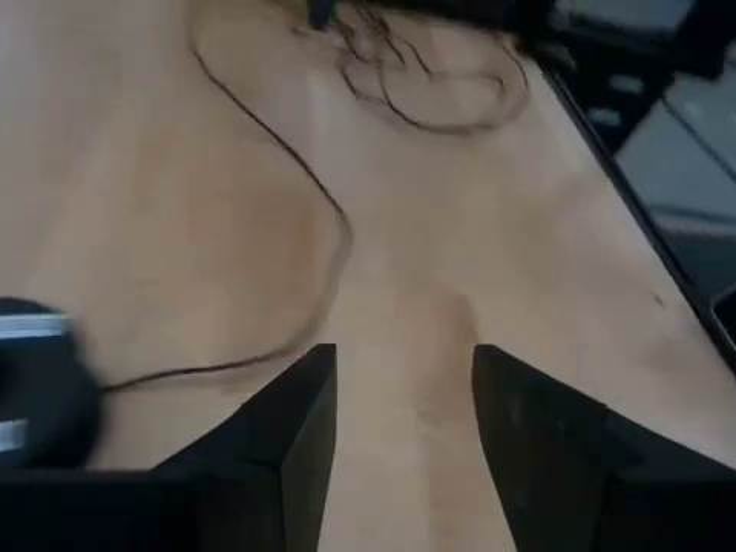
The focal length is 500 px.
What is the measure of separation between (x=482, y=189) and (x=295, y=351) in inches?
7.70

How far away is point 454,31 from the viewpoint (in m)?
0.539

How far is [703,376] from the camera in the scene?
28.5 centimetres

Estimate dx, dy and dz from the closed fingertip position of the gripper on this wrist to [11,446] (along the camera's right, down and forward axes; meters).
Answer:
(-0.112, 0.030, 0.032)

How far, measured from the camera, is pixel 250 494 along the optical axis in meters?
0.048

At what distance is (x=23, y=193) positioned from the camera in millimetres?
249

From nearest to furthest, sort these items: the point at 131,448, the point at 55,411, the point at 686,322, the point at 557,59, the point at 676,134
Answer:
1. the point at 55,411
2. the point at 131,448
3. the point at 686,322
4. the point at 557,59
5. the point at 676,134

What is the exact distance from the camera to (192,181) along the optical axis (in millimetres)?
286

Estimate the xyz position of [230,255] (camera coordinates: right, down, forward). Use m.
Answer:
(-0.072, -0.011, 0.257)

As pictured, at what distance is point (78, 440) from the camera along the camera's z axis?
16.3cm

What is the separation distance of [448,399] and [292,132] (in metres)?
0.212

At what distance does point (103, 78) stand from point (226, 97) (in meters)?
0.081

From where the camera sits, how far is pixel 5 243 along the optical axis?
227 millimetres

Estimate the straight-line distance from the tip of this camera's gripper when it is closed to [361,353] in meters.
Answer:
0.130

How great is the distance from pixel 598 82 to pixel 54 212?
0.623 meters

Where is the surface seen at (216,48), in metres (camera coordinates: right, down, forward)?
(-0.121, -0.182, 0.394)

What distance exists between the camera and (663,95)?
65.0cm

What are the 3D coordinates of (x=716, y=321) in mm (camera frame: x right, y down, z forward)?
(216, 28, 309)

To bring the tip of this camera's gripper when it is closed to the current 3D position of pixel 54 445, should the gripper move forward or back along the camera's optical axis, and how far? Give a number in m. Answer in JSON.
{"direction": "forward", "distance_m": 0.039}

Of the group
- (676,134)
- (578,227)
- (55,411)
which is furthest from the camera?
(676,134)

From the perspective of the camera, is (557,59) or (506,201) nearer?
(506,201)

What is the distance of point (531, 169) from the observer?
38.9cm

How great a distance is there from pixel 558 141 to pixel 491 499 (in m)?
0.328

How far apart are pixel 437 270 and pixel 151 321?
0.509 feet

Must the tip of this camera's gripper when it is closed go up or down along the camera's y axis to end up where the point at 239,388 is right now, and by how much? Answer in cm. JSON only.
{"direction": "down", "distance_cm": 2.8}

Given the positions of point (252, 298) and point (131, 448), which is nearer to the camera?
point (131, 448)

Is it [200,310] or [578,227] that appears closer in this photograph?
[200,310]
